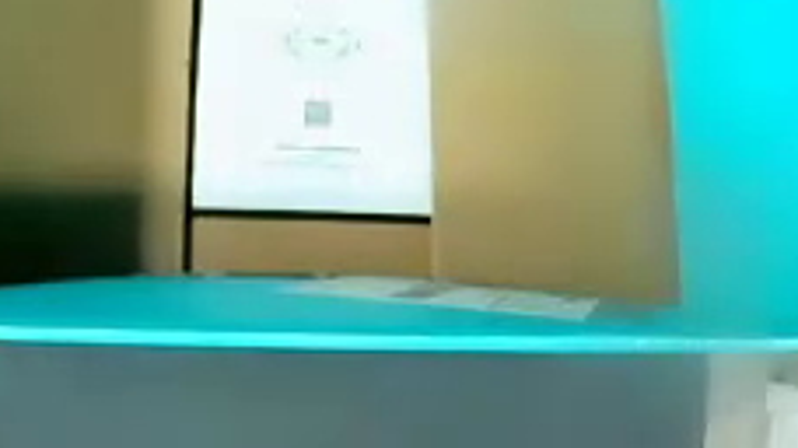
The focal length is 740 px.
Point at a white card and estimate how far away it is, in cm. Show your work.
Location: (309, 50)
Edges: (197, 58), (428, 63)
Size in the image = sqrt((428 - 197)**2 + (63 - 58)**2) = 231 px
Physical size ~ 11.3 cm
Distance from the camera = focal length * physical size / size in the image = 740 * 11.3 / 231 = 36.2 cm
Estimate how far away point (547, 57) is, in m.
0.347
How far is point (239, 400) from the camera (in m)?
0.351
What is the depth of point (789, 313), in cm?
25.4
